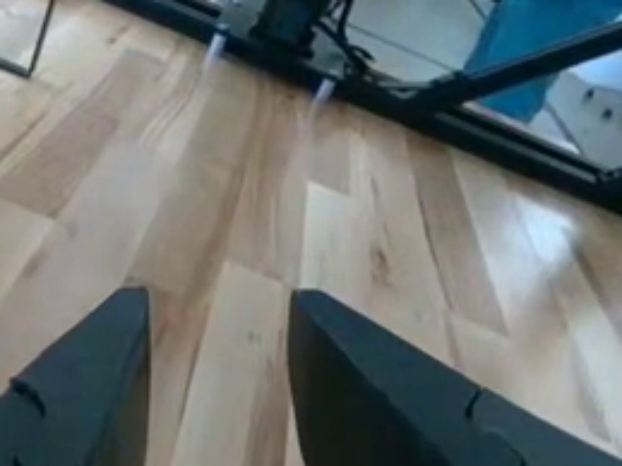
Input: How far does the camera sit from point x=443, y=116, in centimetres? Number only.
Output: 77.8
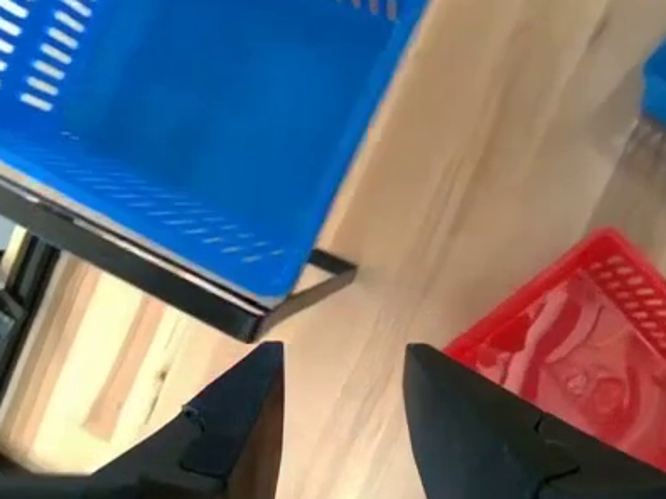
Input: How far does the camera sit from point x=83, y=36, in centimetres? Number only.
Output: 23.0
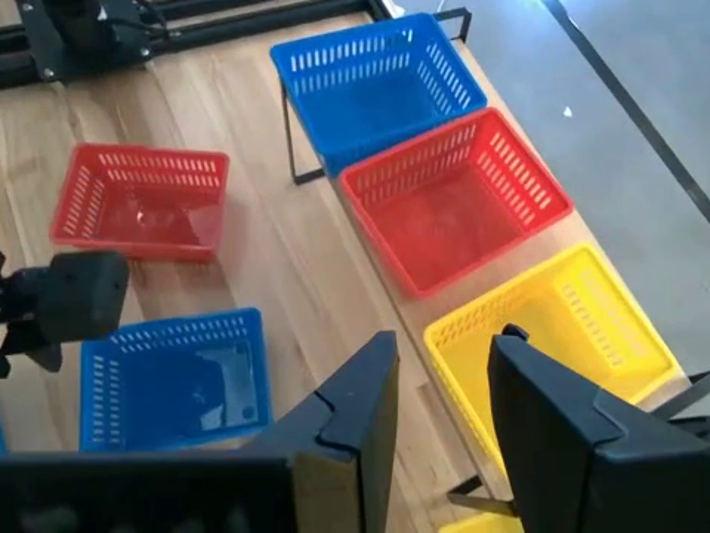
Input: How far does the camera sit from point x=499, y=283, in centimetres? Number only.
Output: 38.9
